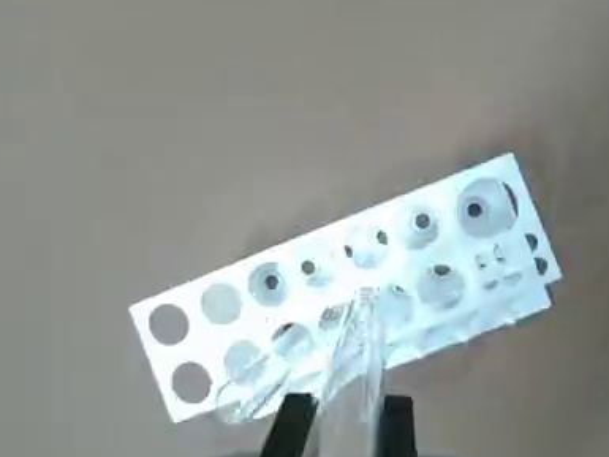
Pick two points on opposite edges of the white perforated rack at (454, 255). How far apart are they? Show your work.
Actual size ~ 22.0 cm
Opposite edges: (157, 379), (541, 225)
Size in the image = sqrt((541 - 157)**2 + (379 - 225)**2) = 414 px
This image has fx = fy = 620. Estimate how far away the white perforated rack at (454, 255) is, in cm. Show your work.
Distance = focal length * actual size / size in the image = 620 * 22.0 / 414 = 32.9 cm
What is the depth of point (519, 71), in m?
0.400
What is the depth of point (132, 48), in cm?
42.6
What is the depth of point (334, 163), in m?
0.413
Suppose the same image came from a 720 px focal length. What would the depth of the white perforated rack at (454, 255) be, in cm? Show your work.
Distance = focal length * actual size / size in the image = 720 * 22.0 / 414 = 38.3 cm
